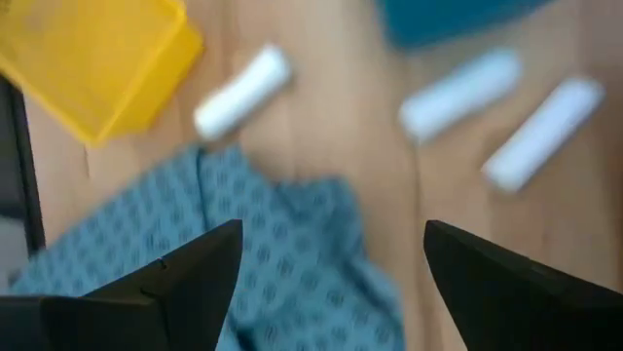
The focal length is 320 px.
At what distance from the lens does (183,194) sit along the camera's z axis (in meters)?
0.248

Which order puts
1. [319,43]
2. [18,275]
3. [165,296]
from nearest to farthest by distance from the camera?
1. [165,296]
2. [319,43]
3. [18,275]

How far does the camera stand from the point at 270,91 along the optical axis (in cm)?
23.2

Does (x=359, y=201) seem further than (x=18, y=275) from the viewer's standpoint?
No

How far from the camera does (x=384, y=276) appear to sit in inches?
8.80

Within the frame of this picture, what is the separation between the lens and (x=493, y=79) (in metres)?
0.195

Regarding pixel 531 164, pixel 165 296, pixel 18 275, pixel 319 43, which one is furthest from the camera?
pixel 18 275

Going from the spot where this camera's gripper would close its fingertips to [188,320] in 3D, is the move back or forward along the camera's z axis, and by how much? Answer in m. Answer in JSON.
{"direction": "back", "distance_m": 0.042}

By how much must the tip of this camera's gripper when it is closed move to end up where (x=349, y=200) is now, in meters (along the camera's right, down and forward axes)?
(0.019, -0.003, 0.119)

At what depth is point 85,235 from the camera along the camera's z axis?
10.71 inches

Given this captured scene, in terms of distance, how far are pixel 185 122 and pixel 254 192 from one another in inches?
3.29

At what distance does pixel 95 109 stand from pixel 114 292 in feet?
0.866

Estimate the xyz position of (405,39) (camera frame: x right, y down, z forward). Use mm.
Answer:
(64, -93, 209)

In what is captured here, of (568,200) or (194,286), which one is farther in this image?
(568,200)

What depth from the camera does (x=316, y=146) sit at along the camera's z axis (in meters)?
0.238

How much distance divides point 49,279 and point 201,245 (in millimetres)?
292

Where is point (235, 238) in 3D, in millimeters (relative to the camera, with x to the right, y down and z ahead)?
(-22, 18, 95)

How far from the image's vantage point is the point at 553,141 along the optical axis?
19.5 cm

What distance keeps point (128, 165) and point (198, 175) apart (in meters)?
0.071

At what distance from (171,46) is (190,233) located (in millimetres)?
139

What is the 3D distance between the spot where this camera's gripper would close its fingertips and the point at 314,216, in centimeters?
12.2

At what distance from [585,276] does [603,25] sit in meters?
0.163

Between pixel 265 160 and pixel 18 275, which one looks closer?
pixel 265 160

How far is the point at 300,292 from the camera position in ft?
0.712

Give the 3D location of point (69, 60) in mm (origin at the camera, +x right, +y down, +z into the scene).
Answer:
(-202, -100, 265)

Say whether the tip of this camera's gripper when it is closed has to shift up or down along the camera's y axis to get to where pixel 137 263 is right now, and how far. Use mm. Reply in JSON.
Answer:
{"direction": "down", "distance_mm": 52}

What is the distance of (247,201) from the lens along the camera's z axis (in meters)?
0.235
